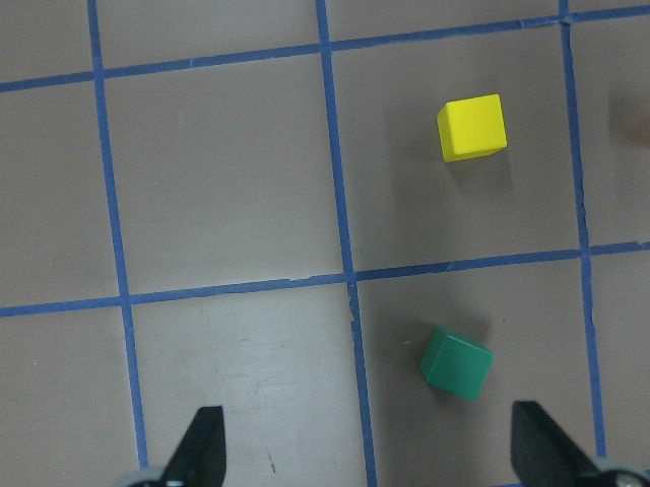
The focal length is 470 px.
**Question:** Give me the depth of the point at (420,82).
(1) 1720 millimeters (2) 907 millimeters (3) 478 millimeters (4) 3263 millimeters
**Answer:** (3) 478 millimeters

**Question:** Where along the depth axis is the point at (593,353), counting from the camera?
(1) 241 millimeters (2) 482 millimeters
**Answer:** (2) 482 millimeters

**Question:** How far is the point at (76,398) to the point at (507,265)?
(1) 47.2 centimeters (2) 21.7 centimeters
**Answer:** (1) 47.2 centimeters

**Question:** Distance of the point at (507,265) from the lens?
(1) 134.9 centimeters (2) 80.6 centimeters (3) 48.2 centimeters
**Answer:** (3) 48.2 centimeters

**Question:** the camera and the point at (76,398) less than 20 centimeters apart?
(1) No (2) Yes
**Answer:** (1) No

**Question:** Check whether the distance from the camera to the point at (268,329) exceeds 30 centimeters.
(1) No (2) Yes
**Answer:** (2) Yes

